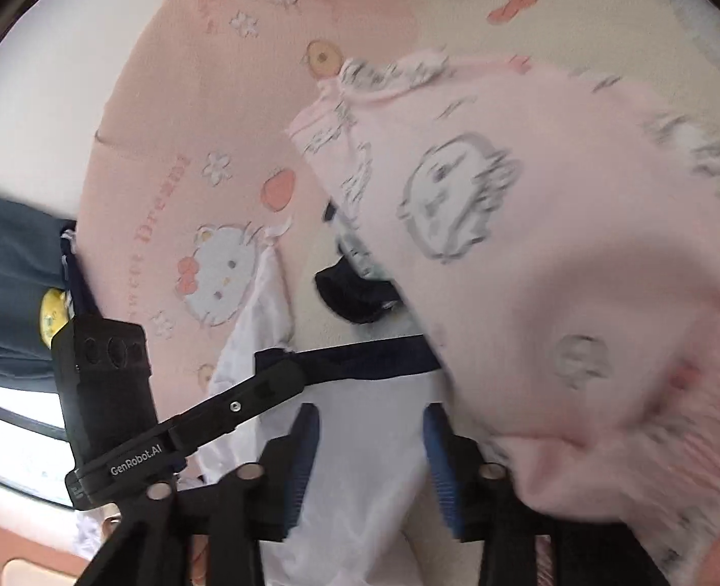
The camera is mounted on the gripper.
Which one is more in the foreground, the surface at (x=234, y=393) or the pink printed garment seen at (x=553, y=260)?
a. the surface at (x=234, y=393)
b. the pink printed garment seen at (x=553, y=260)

b.

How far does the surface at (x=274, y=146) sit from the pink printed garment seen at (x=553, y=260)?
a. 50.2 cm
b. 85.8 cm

a.

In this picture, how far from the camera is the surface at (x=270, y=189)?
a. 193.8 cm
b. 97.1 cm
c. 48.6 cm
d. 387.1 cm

c.

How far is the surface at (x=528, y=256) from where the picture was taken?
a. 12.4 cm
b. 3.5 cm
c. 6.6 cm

c.

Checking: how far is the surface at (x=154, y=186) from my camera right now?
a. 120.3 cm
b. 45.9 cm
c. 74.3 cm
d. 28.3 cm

b.

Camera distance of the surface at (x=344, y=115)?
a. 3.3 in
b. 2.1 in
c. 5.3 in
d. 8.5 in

d.

